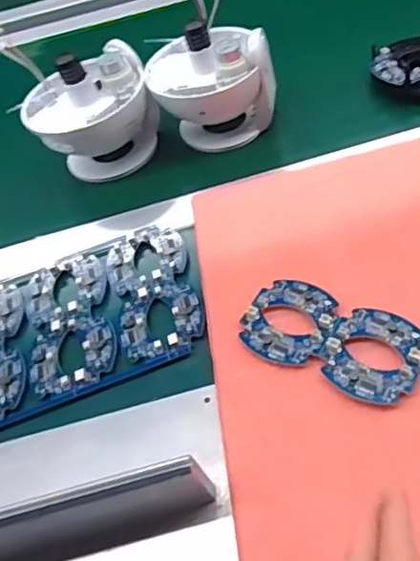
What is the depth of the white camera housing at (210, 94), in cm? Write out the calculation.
Opposite edges: (203, 20), (203, 152)
True span ~ 13.1 cm
Span in pixels = 152 - 20 = 132 px
Focal length ~ 570 px
Distance = focal length * true span / span in pixels = 570 * 13.1 / 132 = 56.6 cm
